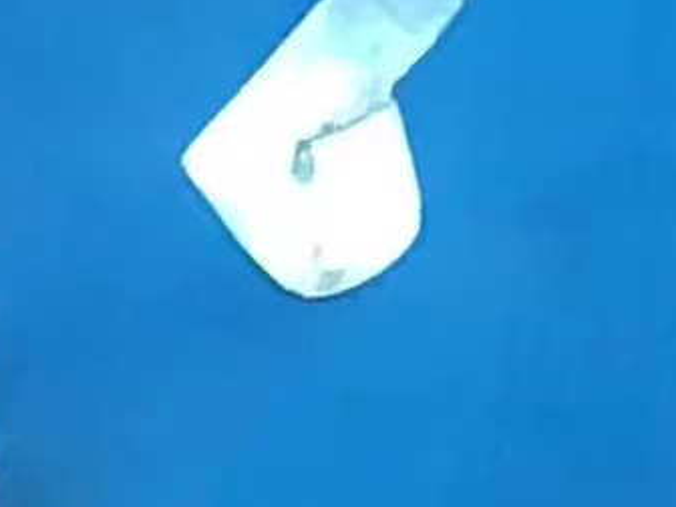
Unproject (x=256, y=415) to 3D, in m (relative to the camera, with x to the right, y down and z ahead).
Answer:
(-0.023, 0.045, 0.426)

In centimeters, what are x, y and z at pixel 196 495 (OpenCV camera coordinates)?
(-4.0, 6.7, 42.2)

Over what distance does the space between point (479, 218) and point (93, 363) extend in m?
0.12

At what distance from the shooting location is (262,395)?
1.402 ft

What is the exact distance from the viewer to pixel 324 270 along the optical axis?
0.42 meters

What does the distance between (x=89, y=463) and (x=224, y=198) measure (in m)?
0.08

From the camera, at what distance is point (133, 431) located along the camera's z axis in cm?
42.2

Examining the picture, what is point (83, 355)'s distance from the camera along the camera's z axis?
1.384ft

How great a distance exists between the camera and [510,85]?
44.3 cm

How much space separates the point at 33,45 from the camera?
16.84 inches

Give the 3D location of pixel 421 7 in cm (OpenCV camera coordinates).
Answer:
(2.4, -7.1, 43.7)

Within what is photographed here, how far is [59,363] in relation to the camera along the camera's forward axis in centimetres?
42.0

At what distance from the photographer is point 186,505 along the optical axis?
42.1 centimetres

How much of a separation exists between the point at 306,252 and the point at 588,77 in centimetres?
10.0

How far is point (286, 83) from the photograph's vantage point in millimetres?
425
